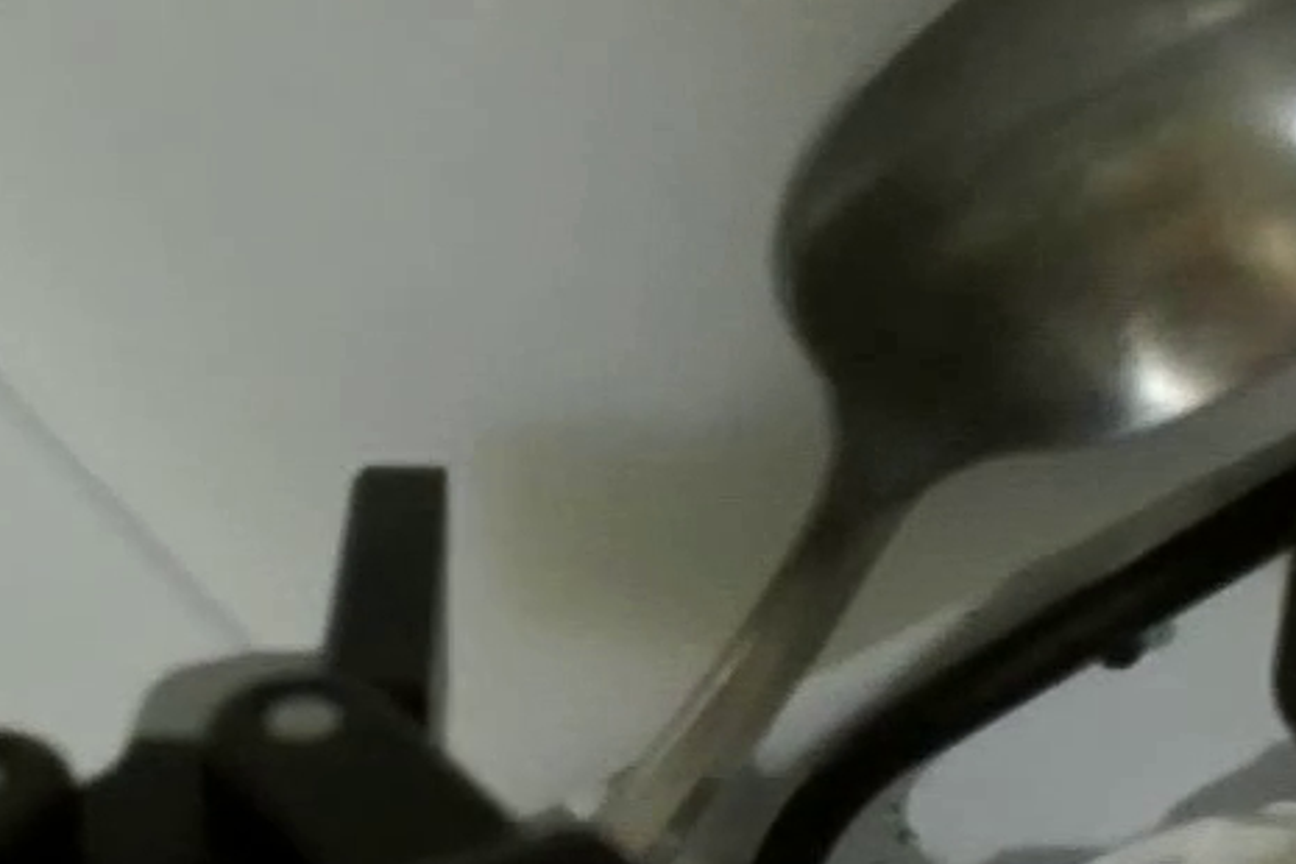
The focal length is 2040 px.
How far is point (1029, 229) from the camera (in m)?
0.137
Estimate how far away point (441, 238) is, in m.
0.160
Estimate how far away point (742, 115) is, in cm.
15.4
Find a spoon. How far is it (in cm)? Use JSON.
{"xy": [1110, 190], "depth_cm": 13.4}
